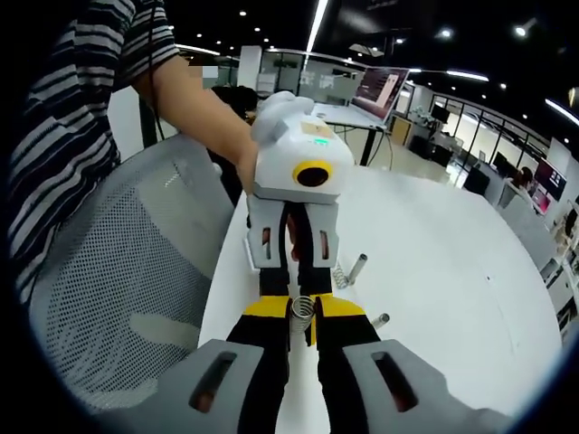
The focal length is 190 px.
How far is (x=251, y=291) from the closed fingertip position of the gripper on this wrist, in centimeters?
13.2

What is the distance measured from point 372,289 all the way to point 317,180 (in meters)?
0.20

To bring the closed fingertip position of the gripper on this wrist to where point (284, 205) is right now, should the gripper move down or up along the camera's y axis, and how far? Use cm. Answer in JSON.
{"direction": "up", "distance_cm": 7.0}

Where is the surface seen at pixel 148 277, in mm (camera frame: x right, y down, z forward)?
(-174, 73, 168)

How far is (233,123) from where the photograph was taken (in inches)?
7.71

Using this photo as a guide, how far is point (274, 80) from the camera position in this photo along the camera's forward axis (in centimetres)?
482.9

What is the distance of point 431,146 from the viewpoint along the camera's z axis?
3995 mm

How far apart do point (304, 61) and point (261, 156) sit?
20.741 feet

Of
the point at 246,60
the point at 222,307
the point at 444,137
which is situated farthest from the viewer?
the point at 246,60

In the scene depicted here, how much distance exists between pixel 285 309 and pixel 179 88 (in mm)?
272

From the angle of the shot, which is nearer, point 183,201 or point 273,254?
point 273,254

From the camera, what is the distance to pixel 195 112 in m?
0.18

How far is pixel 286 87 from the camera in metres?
4.92

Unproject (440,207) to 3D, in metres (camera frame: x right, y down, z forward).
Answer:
(0.461, -0.025, 0.495)

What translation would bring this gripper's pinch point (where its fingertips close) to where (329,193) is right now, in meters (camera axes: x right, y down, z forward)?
(0.022, -0.079, 0.027)

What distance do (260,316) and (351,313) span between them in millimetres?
44

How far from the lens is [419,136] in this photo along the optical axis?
4.14 meters

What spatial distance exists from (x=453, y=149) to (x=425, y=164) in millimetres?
1432

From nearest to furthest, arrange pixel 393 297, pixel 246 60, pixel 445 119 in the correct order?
1. pixel 393 297
2. pixel 445 119
3. pixel 246 60

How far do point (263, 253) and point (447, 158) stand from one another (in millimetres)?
5929

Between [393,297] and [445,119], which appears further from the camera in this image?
[445,119]

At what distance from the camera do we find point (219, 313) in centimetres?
20.0

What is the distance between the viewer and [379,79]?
22.87 inches

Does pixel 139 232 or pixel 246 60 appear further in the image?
pixel 246 60

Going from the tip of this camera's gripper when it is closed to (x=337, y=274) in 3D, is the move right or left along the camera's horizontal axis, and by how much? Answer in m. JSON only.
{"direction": "right", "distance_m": 0.056}

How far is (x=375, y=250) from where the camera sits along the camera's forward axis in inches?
12.67

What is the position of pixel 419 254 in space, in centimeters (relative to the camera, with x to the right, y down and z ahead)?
(24.3, 7.8, 32.2)
